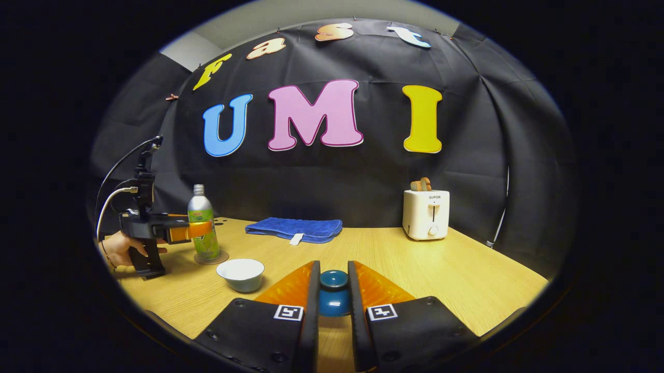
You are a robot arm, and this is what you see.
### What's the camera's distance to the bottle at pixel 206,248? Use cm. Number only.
28.1

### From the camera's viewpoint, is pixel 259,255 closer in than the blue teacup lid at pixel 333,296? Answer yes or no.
No.

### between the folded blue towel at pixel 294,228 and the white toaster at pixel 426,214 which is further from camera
folded blue towel

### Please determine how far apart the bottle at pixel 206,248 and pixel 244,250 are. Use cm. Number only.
14.4

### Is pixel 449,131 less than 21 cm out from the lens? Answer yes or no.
No.

